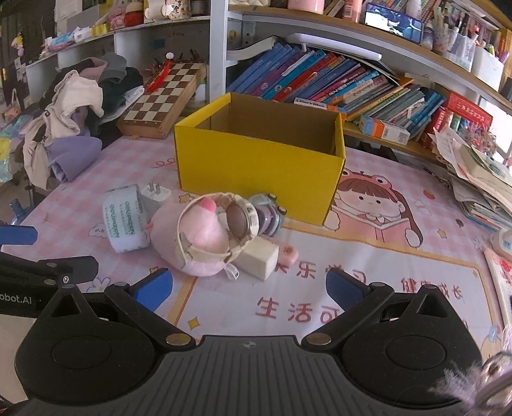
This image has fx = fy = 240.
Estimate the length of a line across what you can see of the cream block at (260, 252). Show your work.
Real span: about 4.8 cm
Edges: (248, 274), (268, 240)
Span in the image = sqrt((268 - 248)^2 + (274 - 240)^2) = 39 px
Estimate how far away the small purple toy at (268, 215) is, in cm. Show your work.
Real span: about 6.0 cm
Edges: (261, 193), (275, 234)
Span in the image = sqrt((275 - 261)^2 + (234 - 193)^2) = 43 px
Depth = focal length * real span / span in the image = 240 * 6.0 / 43 = 33.5 cm
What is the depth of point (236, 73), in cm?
63.2
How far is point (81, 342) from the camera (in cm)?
4.6
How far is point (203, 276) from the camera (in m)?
0.279
